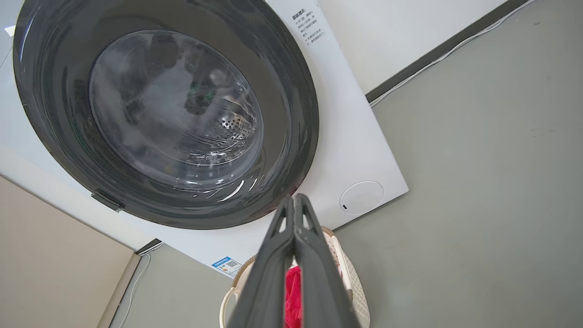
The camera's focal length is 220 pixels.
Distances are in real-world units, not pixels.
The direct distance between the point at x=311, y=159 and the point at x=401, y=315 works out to 34.5 cm.
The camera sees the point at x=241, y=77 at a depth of 34.5 cm.
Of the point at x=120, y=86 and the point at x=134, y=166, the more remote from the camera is the point at x=134, y=166.
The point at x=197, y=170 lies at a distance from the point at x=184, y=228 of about 14.4 cm.
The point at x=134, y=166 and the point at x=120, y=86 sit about 16.5 cm from each other.
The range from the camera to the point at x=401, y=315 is 42.1 cm.
